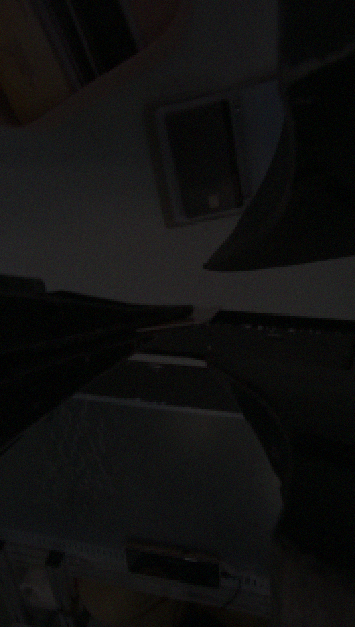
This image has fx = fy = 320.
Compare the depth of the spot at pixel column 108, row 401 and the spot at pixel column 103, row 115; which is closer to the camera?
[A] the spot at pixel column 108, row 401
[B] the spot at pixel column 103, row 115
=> B
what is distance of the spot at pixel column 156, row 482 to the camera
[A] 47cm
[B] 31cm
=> A
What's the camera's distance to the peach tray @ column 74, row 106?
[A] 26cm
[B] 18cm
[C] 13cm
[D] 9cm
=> A
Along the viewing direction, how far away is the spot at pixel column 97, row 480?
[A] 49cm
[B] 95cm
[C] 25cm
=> A
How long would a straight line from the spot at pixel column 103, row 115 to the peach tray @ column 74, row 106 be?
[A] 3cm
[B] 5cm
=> A
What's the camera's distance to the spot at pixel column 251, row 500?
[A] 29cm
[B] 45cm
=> B
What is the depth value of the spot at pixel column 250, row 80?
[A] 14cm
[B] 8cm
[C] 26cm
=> C
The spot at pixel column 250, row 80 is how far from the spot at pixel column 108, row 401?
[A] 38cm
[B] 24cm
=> A
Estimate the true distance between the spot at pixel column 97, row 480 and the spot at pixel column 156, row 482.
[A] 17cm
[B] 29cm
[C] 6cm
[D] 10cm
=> D
